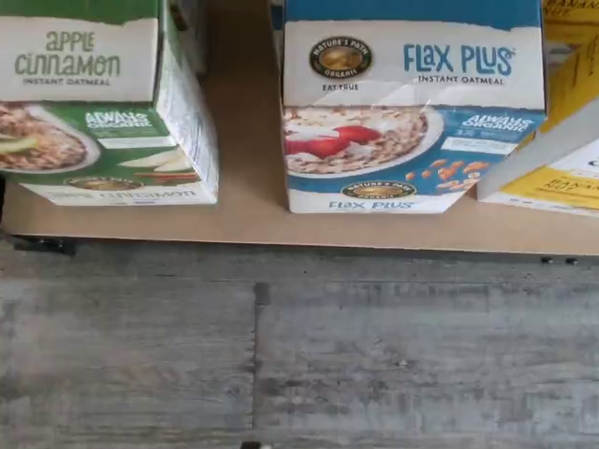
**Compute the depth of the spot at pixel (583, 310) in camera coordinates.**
~52.9 centimetres

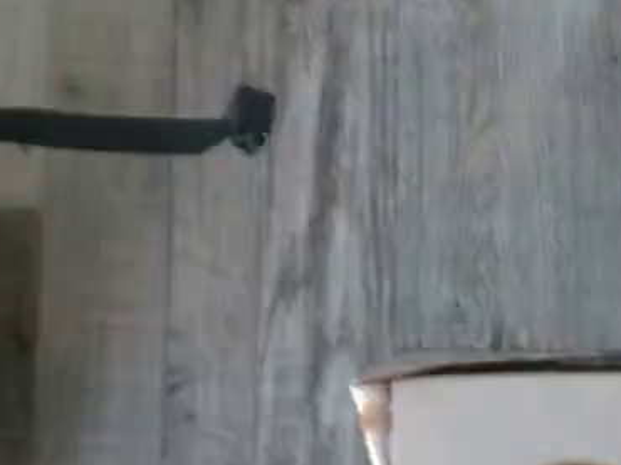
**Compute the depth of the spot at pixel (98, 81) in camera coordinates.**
~54.6 centimetres

